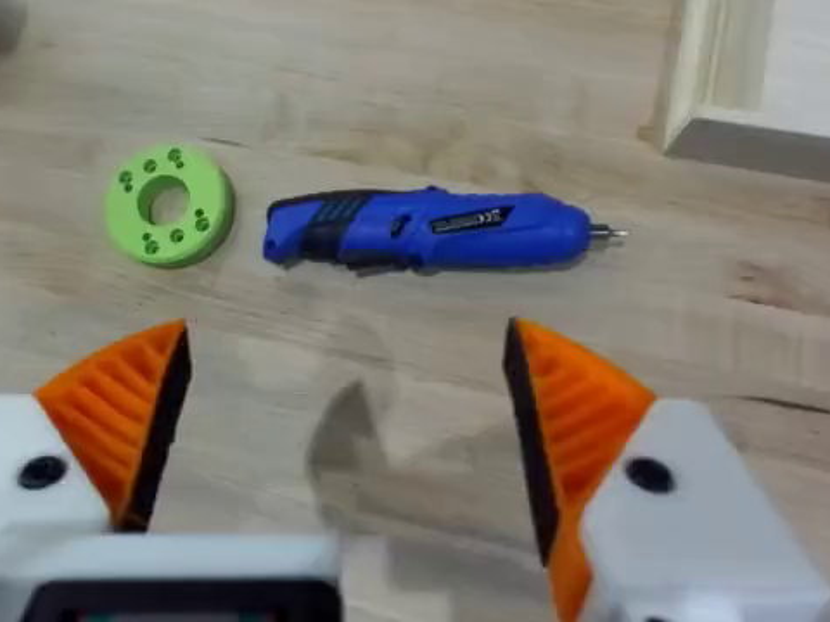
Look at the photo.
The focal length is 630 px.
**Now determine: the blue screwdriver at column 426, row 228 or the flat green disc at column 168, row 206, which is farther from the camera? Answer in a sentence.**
For the blue screwdriver at column 426, row 228 versus the flat green disc at column 168, row 206, the deeper object is the flat green disc.

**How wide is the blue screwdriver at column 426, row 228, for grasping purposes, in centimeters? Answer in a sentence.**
To fit around the blue screwdriver at column 426, row 228, the fingers should spread 5.1 cm.

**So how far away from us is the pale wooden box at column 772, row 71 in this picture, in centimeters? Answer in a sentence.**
From the viewpoint of this photo, the pale wooden box at column 772, row 71 is 37.1 cm away.

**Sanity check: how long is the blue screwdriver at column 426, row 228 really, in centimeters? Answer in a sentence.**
The longest side of the blue screwdriver at column 426, row 228 is approximately 22.0 cm.

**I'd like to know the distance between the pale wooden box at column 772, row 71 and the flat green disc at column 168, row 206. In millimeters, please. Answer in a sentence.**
The Euclidean distance from the pale wooden box at column 772, row 71 to the flat green disc at column 168, row 206 measures 391 mm.

